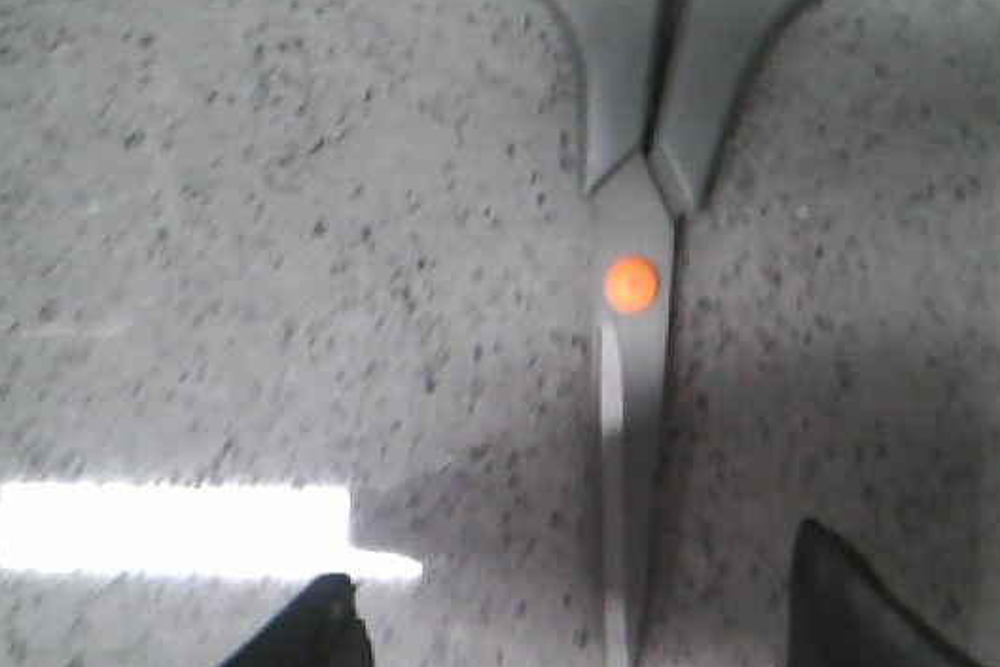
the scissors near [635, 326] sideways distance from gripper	Right by 10 millimetres.
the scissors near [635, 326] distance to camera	176 millimetres.
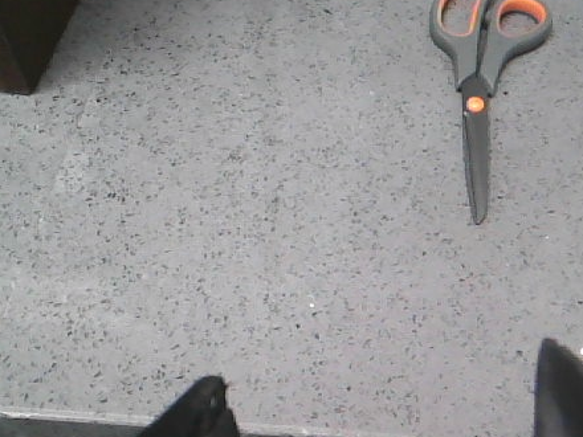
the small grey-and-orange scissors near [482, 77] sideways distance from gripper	Right by 59 millimetres.
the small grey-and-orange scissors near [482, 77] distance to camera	394 millimetres.
